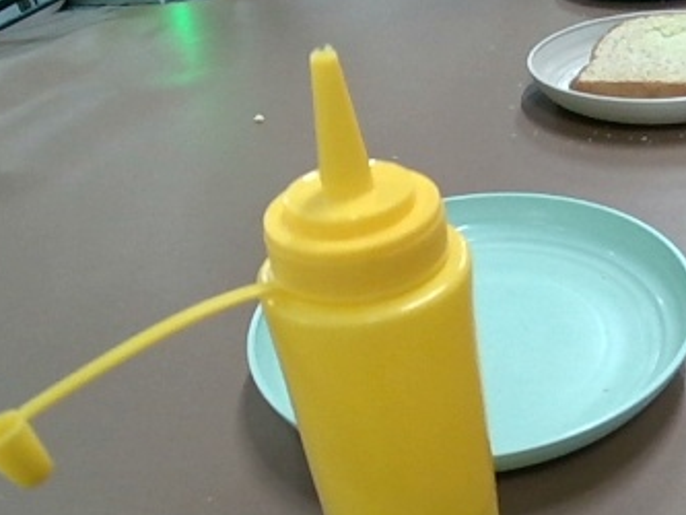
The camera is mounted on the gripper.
Prompt: what's the real distance the surface at (149, 415) to the surface at (83, 23)
(in centimeters)
Response: 80.1 centimetres

Prompt: Guess how far the surface at (184, 50) is from the lens. (in centimeters)
Response: 88.0 centimetres

Prompt: camera to the surface at (466, 172) distance pls
(in centimeters)
Response: 52.4 centimetres

Prompt: Give me the depth of the surface at (266, 499). (in centimeters)
Response: 30.8 centimetres

Prompt: In terms of depth, which comes first from the camera: the surface at (83, 23) or the surface at (157, 497)?
Response: the surface at (157, 497)

Prompt: How far is the surface at (149, 415) from where the picture was taken, in centimeters?
Response: 37.0 centimetres

